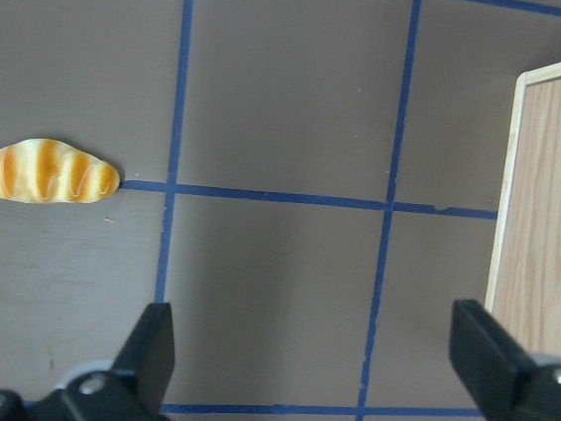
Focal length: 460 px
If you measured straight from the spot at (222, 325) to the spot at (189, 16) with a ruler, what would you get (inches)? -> 12.9
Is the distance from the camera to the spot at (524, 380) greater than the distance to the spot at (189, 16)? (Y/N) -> N
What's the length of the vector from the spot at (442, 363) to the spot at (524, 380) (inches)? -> 19.1
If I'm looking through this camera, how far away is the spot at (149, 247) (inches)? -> 19.2
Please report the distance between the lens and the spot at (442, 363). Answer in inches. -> 21.7
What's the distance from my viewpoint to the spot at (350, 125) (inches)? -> 19.8
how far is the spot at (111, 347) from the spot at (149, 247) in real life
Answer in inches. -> 4.5
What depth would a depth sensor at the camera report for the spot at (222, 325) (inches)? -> 20.0
